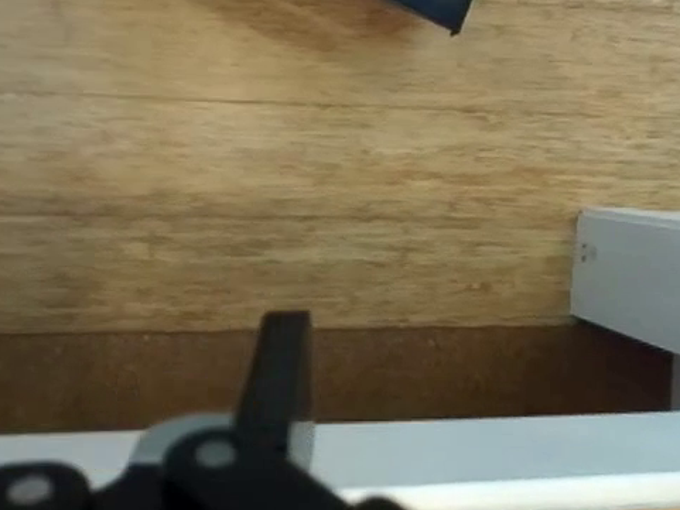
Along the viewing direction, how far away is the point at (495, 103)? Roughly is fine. 52 inches.
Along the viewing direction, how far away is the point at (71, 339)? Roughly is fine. 49 inches.
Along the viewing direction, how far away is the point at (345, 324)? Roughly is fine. 52 inches.
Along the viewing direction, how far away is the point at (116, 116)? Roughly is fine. 48 inches.
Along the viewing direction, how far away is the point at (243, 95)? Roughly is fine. 49 inches.
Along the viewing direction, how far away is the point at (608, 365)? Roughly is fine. 55 inches.
